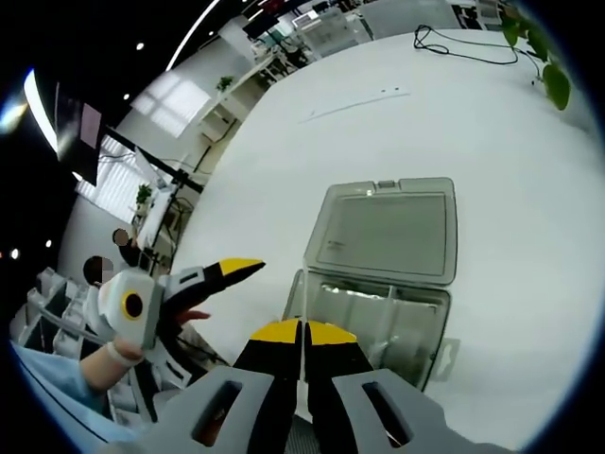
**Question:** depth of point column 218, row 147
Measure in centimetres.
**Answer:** It's about 379.4 centimetres away.

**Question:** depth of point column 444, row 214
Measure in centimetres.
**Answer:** It's about 16.4 centimetres away.

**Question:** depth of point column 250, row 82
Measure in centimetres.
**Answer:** It's about 296.2 centimetres away.

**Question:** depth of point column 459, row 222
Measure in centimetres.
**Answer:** It's about 17.2 centimetres away.

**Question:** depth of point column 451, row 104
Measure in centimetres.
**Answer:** It's about 22.4 centimetres away.

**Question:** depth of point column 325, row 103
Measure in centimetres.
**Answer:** It's about 44.9 centimetres away.

